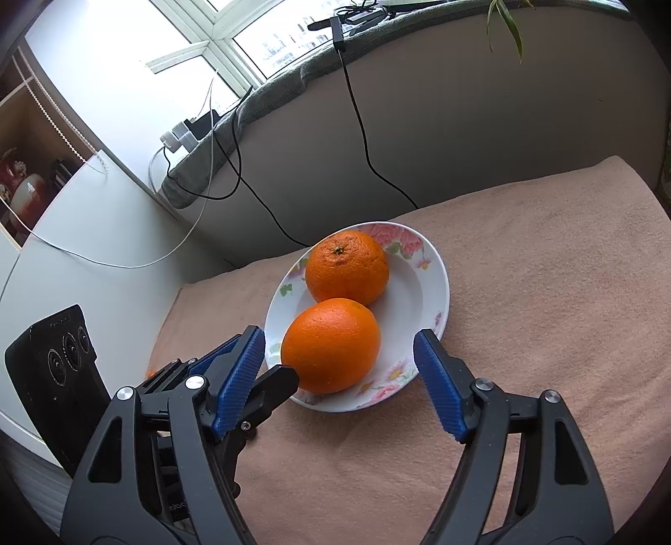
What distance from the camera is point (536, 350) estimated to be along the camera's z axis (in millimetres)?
133

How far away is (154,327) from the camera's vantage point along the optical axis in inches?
17.80

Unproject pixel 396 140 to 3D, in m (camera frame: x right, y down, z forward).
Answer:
(0.086, -0.181, 0.338)

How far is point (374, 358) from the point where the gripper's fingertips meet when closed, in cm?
5.5

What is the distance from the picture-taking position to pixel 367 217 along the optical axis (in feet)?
1.52

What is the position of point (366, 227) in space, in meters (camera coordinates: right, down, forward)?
(0.029, -0.037, 0.255)

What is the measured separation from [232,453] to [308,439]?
0.403ft

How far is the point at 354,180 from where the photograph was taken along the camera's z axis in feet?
1.33

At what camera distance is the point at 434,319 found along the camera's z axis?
0.17m

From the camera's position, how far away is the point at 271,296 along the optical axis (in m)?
0.33

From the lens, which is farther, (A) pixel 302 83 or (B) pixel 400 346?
(A) pixel 302 83

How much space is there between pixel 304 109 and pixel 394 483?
0.43 meters

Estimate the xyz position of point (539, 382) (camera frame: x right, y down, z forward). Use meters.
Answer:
(0.135, 0.078, 0.119)

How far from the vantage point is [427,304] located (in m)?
0.18

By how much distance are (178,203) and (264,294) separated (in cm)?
35.3

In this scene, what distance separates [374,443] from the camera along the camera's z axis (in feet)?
0.52

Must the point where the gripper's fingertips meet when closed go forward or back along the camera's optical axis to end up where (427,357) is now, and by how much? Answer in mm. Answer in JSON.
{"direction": "back", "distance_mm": 35}

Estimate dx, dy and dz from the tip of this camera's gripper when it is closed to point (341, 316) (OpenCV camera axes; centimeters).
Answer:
(0.2, -0.3, 3.7)

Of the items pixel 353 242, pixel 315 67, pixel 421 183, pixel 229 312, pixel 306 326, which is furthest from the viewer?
pixel 421 183

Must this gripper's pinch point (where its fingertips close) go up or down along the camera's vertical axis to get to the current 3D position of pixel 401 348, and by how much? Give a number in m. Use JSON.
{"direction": "down", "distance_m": 0.025}

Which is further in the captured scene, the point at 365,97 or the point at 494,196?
the point at 365,97

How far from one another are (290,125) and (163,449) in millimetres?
395

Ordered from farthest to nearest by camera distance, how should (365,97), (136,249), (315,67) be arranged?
(136,249) > (365,97) > (315,67)

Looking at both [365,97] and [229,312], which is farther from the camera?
[229,312]

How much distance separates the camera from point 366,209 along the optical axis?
449mm

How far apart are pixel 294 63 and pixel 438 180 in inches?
35.21

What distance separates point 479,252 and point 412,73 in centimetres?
24.3
